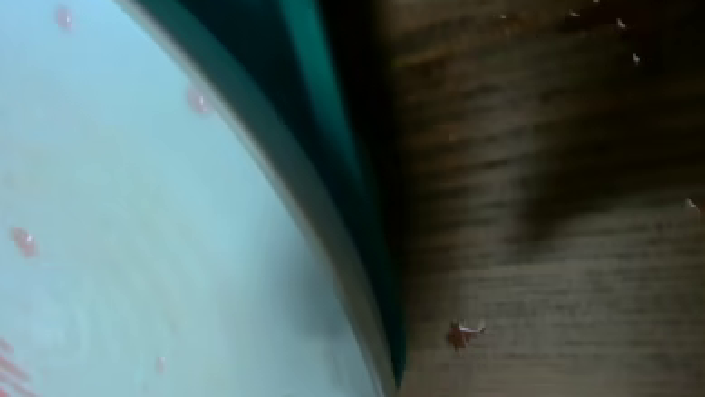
- Based on this photo, what's the distance between the spot at pixel (403, 269) and the spot at pixel (419, 396) (m)? Roughly is fine. Reply in plain English.
- It's about 0.04 meters.
- i need the depth for the spot at pixel (372, 22)
Report lengths in m. Roughly is fine. Reply in plain English.
- The spot at pixel (372, 22) sits about 0.09 meters away.
- How far away does the spot at pixel (638, 327) sit from the point where this was shot (m)? Roughly is fine. Reply in plain English.
- Around 0.10 meters.
- Need depth of the spot at pixel (419, 396) from the camera. Report lengths in m. Roughly is fine. Reply in plain English.
- 0.13 meters.
